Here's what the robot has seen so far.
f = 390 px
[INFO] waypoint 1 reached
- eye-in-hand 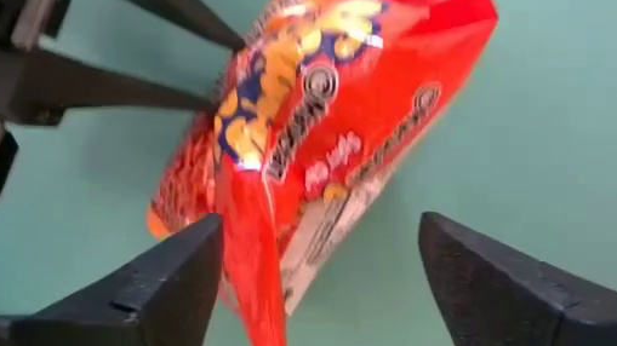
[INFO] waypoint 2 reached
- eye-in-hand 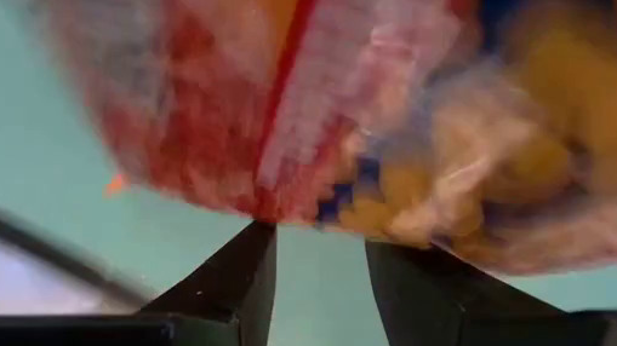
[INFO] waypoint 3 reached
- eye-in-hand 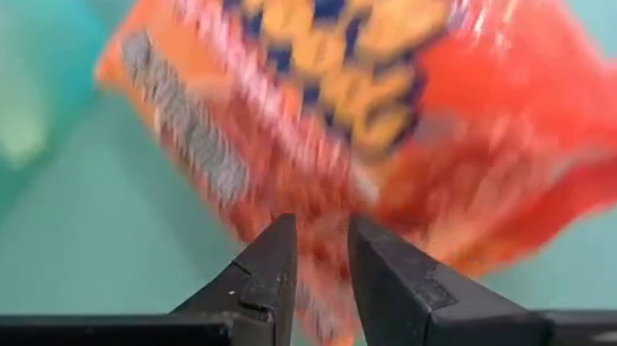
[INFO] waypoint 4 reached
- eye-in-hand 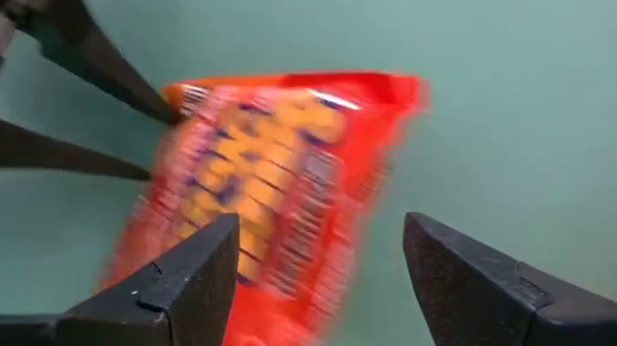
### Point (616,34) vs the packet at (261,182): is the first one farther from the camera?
Yes.

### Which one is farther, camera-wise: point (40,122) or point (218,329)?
Point (40,122) is further.

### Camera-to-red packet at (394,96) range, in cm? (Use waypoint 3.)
Depth: 9.6 centimetres.

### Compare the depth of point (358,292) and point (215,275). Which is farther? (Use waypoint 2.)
It's point (358,292).

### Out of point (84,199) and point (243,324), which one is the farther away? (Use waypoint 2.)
Point (84,199) is further away.

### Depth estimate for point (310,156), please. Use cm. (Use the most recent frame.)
Point (310,156) sits about 14.0 centimetres away.

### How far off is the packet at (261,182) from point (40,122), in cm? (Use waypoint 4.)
Just about 14.5 centimetres.

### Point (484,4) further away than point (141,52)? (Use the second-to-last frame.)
No.

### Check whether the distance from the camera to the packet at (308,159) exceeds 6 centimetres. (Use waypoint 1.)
Yes.

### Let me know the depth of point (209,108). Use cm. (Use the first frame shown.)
Estimated at 17.5 centimetres.

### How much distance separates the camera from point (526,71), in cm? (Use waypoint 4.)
Its depth is about 18.7 centimetres.

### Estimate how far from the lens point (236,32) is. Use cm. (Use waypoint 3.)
Maybe 10.4 centimetres.

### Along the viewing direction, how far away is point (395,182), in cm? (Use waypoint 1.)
Roughly 16.8 centimetres.

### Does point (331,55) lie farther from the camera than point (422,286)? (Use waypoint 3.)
Yes.

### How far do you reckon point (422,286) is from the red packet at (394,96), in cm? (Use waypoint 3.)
Looks like 4.8 centimetres.

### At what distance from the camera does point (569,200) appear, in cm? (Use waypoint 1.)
Close to 14.9 centimetres.

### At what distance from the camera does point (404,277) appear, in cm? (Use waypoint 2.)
The depth is 8.0 centimetres.

